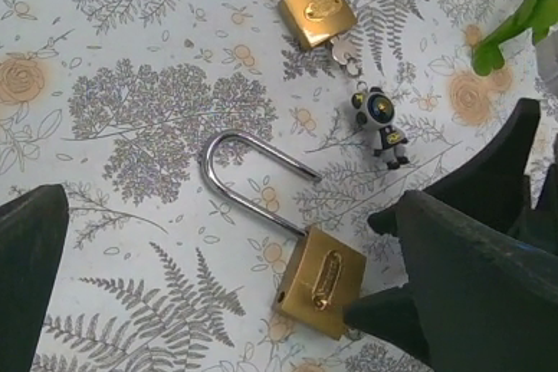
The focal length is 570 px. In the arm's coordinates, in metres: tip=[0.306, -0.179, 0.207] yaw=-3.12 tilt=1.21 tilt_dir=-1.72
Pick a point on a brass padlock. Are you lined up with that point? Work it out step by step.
Brass padlock: at (315, 12)
Spot straight below the gripper: (101, 254)
Offset right in the image ~ 0.129 m
Offset up in the image ~ 0.165 m
Image right, in the arm's axes = (cos(yaw), sin(yaw)) = (cos(-3.12), sin(-3.12)) = (-1.000, -0.022)
Image up, in the arm's axes = (-sin(yaw), cos(yaw)) = (0.022, -1.000)
Move = offset right * image right + offset up * image up = 0.129 * (-1.000, -0.022) + 0.165 * (0.022, -1.000) = (-0.125, -0.168) m
Target = tip + move = (0.306, -0.179) + (-0.125, -0.168) = (0.181, -0.347) m
Distance to move = sqrt((-0.125)**2 + (-0.168)**2) = 0.209 m
Lined up (within 0.02 m)? 0.209 >= 0.02, so no
